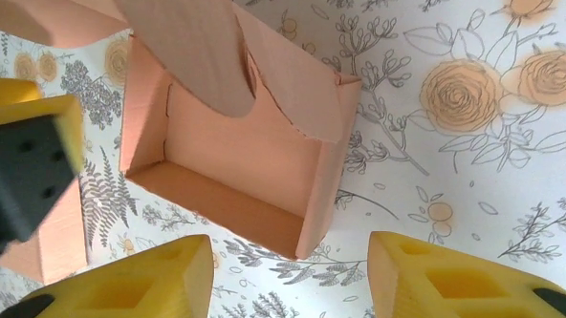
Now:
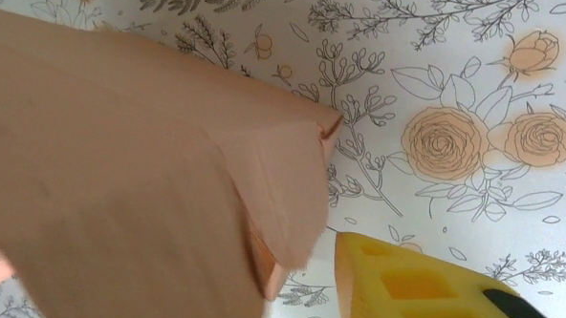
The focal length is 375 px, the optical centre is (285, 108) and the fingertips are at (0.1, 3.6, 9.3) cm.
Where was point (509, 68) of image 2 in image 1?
[511, 14]
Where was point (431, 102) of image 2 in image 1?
[443, 57]
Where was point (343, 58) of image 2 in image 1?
[360, 29]
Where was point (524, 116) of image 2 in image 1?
[532, 57]
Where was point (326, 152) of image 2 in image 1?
[343, 97]
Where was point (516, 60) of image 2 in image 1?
[517, 6]
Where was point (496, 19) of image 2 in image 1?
out of view
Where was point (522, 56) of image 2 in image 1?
[522, 2]
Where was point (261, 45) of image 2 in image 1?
[287, 28]
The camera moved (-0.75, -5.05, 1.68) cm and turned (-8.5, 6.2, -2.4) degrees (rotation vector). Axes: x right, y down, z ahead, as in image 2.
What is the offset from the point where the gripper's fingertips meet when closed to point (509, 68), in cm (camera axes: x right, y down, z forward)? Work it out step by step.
In image 1: (511, 14)
Lens distortion: small
With the camera's turn undone = (511, 14) rotated by (8.5, -6.2, 2.4) degrees = (472, -32)
Shift in y = -32 − 68 = -100 px
Pixels from centre = -32 − 108 = -140 px
Depth = (focal length × move down − pixels from centre × move ahead) ÷ shift = (375 × (-5.05) − (-140) × 1.68) ÷ (-100) = (-1893.75 − (-235.2)) ÷ (-100) = -1658.55 ÷ (-100) = 16.6 cm
Right of the camera = (x − centre x) × depth ÷ focal length = (509 − 285) × 16.6 ÷ 375 = 9.9 cm
Down from the camera = (y − centre y) × depth ÷ focal length = (68 − 108) × 16.6 ÷ 375 = -1.8 cm
From the fingertips = (right, down, depth) − fingertips = (9.9, -1.8, 16.6) − (0.1, 3.6, 9.3) = (9.8, -5.4, 7.3) cm
Between the fingers? no
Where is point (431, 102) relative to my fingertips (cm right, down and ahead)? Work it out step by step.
In image 1: (443, 57)
Lens distortion: small
With the camera's turn undone = (443, 57) rotated by (8.5, -6.2, 2.4) degrees = (404, 8)
Shift in y = 8 − 102 = -94 px
Pixels from centre = 8 − 108 = -100 px
Depth = (focal length × move down − pixels from centre × move ahead) ÷ shift = (375 × (-5.05) − (-100) × 1.68) ÷ (-94) = (-1893.75 − (-168)) ÷ (-94) = -1725.75 ÷ (-94) = 18.4 cm
Right of the camera = (x − centre x) × depth ÷ focal length = (431 − 285) × 18.4 ÷ 375 = 7.2 cm
Down from the camera = (y − centre y) × depth ÷ focal length = (102 − 108) × 18.4 ÷ 375 = -0.3 cm
From the fingertips = (right, down, depth) − fingertips = (7.2, -0.3, 18.4) − (0.1, 3.6, 9.3) = (7.1, -3.9, 9.1) cm
Between the fingers? no
